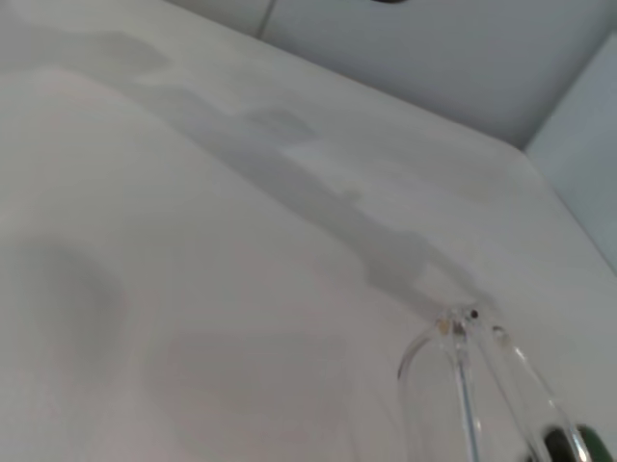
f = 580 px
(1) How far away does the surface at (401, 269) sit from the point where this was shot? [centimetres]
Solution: 40.9 cm.
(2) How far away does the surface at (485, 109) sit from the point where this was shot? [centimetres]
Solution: 71.8 cm.
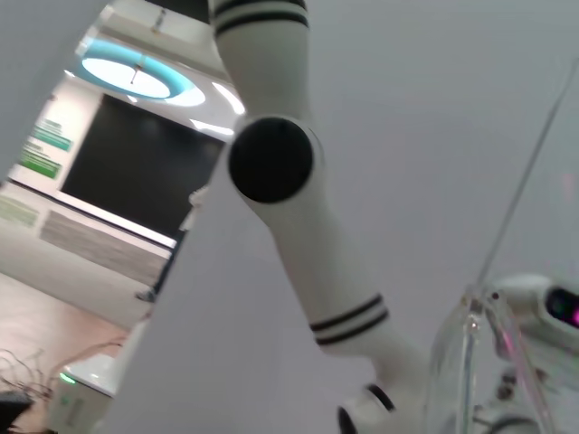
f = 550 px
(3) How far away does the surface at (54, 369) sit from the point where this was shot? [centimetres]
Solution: 237.3 cm.
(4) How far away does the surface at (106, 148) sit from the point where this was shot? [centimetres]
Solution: 455.8 cm.
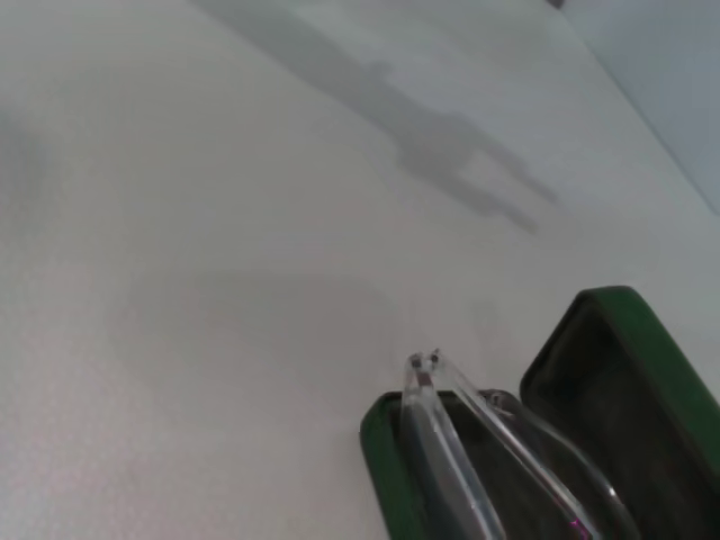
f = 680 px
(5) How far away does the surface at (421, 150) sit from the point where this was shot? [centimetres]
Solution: 38.0 cm.
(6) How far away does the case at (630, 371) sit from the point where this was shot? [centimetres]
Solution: 20.3 cm.
